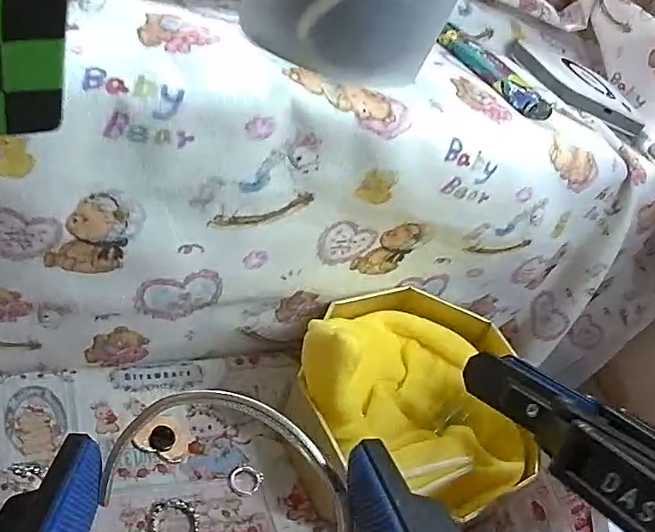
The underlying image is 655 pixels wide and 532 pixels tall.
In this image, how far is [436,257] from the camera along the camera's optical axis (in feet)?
0.85

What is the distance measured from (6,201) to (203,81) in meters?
0.07

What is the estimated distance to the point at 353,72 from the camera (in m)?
0.18

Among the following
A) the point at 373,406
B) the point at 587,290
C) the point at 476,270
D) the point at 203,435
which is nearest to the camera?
the point at 203,435

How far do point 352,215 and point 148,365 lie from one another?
0.394 feet

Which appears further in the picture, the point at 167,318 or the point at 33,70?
the point at 167,318

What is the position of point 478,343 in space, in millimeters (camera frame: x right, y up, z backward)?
(83, -40, -276)

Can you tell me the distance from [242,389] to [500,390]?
0.12 meters

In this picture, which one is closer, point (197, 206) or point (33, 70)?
point (33, 70)

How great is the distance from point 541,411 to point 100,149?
175 mm

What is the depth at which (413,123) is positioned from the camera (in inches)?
7.33

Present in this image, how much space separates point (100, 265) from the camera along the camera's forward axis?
17.8 centimetres

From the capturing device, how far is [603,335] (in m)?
0.40

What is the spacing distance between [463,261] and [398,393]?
7.5 centimetres

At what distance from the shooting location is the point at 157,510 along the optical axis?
18.7 cm

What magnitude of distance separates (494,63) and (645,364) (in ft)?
0.89

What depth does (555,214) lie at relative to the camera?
0.26 m

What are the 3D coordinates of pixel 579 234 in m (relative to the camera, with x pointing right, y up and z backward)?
(0.157, 0.022, -0.301)

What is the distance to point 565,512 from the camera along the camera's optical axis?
0.27 m

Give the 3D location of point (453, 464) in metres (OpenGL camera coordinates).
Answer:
(0.056, -0.081, -0.207)

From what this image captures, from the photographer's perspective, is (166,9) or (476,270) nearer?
(166,9)

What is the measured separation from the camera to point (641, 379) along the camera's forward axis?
0.36m

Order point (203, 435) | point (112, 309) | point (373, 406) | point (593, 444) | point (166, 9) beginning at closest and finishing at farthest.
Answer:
point (593, 444), point (166, 9), point (112, 309), point (203, 435), point (373, 406)
